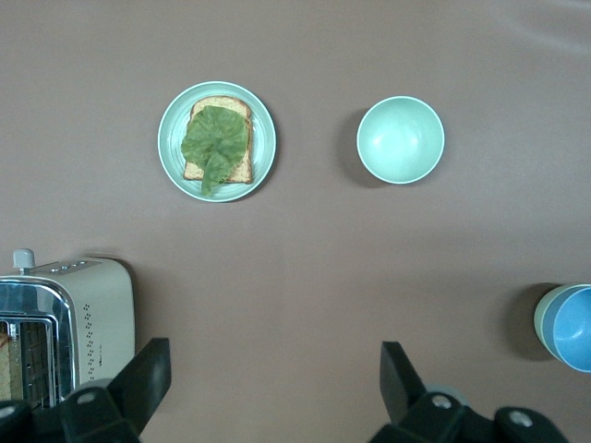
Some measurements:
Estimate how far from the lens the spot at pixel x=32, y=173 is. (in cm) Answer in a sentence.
The range from the camera to the spot at pixel x=32, y=173 is 63.6cm.

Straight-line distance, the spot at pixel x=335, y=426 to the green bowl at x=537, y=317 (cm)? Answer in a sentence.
The distance of the spot at pixel x=335, y=426 from the green bowl at x=537, y=317 is about 39.5cm.

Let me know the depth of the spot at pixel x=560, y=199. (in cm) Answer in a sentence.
The picture puts the spot at pixel x=560, y=199 at a depth of 60.2cm.

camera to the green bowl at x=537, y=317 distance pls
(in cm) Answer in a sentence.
Seen from the camera, the green bowl at x=537, y=317 lies at a depth of 58.3cm.

